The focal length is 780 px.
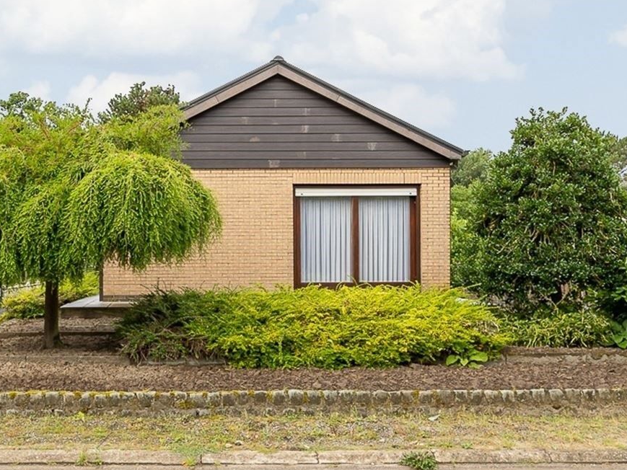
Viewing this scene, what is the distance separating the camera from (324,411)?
28.2 ft

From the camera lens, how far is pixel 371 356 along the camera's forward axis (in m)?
9.73

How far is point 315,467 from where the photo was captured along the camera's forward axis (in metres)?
7.11

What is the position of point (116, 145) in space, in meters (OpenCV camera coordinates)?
(-2.59, -1.18, 10.00)

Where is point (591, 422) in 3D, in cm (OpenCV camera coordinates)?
(284, 195, 882)

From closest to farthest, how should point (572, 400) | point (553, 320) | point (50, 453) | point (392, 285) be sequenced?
1. point (50, 453)
2. point (572, 400)
3. point (553, 320)
4. point (392, 285)

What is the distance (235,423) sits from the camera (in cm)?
815

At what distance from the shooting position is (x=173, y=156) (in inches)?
445

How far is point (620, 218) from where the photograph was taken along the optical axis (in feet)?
36.7

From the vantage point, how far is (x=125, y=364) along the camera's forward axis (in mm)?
9585

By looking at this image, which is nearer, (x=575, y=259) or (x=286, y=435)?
(x=286, y=435)

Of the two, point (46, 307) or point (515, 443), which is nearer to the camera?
point (515, 443)

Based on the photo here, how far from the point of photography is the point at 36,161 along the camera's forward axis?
30.7 ft

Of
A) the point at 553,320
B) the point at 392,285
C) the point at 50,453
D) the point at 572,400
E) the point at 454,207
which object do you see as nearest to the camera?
the point at 50,453

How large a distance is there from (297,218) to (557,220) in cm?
451

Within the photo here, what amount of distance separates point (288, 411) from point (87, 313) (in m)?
5.40

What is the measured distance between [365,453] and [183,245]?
346cm

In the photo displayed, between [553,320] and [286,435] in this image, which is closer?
[286,435]

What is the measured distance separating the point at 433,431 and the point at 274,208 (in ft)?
20.6

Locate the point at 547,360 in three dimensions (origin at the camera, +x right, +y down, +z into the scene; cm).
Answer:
(281, 153, 1025)

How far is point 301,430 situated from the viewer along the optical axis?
26.3 ft

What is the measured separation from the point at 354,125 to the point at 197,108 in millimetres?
2745

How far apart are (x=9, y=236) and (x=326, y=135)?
21.1ft
